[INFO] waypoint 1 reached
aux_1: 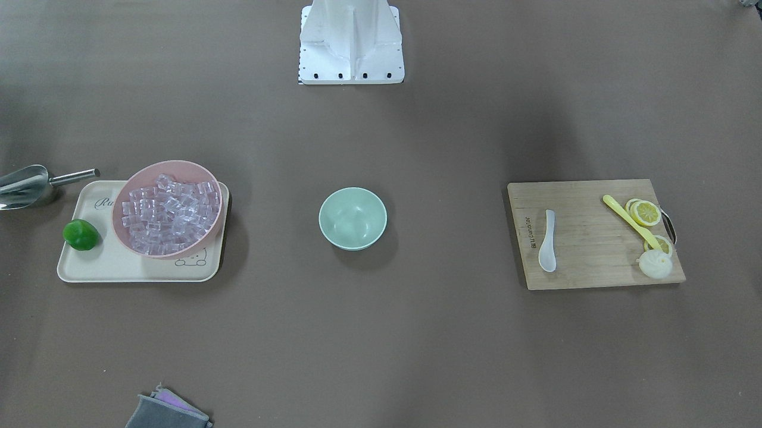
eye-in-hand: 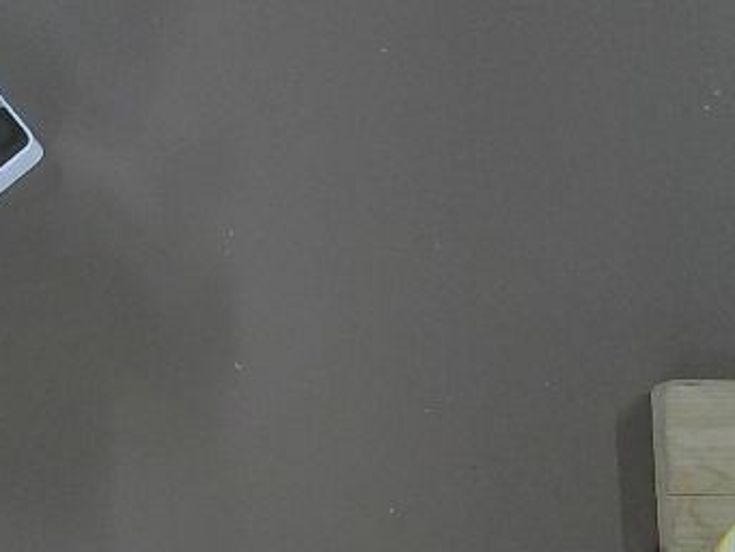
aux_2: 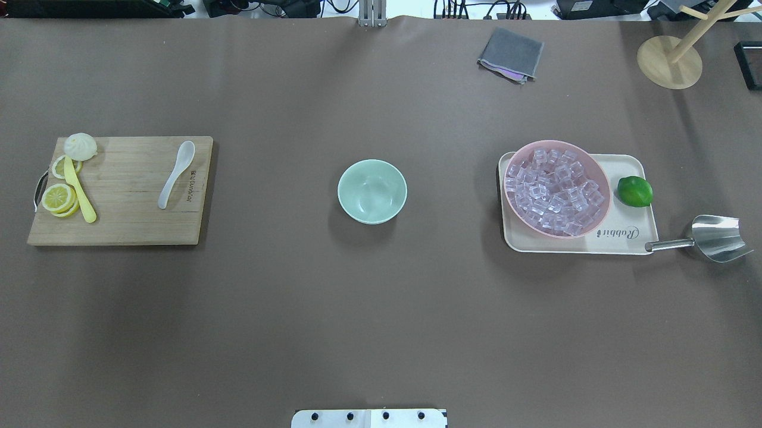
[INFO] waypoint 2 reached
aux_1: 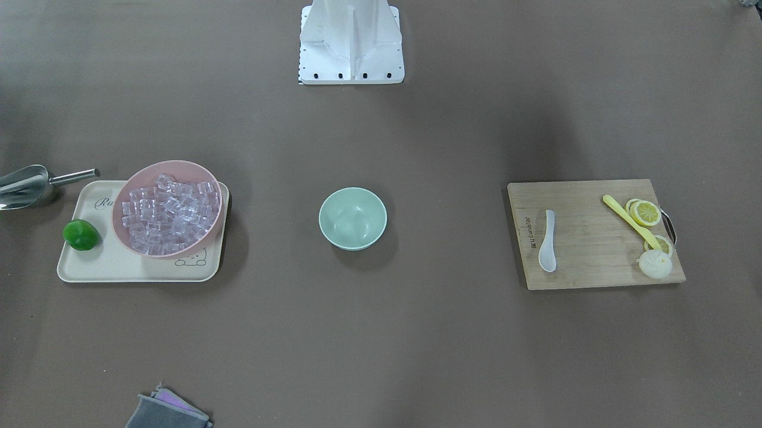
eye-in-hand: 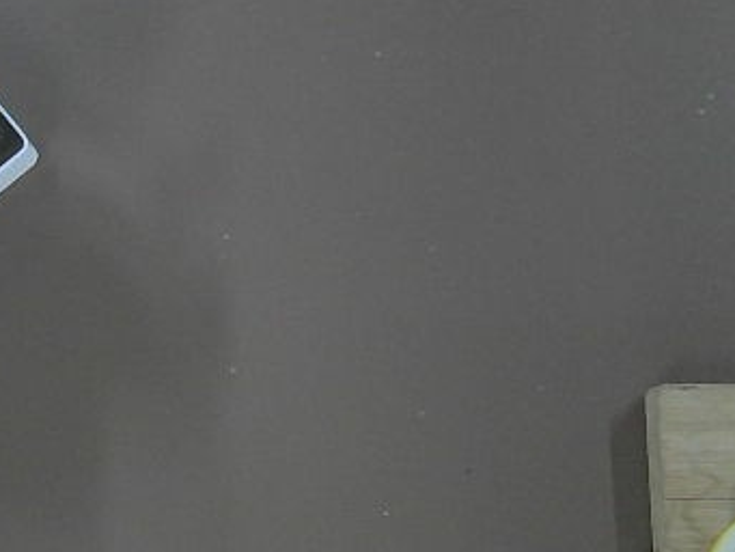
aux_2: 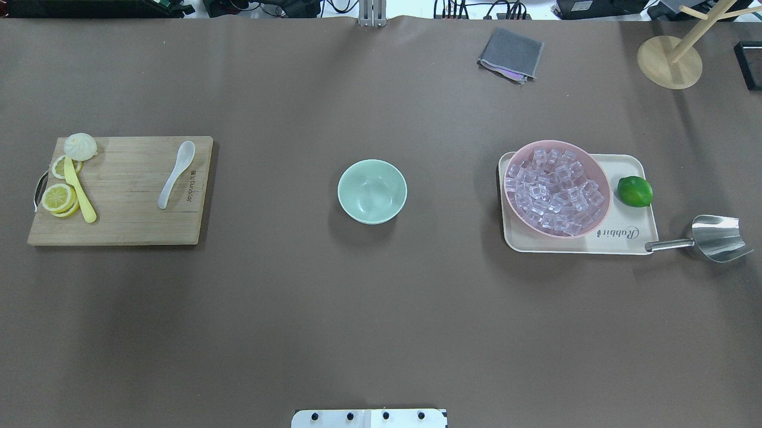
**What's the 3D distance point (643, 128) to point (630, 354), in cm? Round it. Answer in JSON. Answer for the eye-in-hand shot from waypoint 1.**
{"estimate_cm": 9}

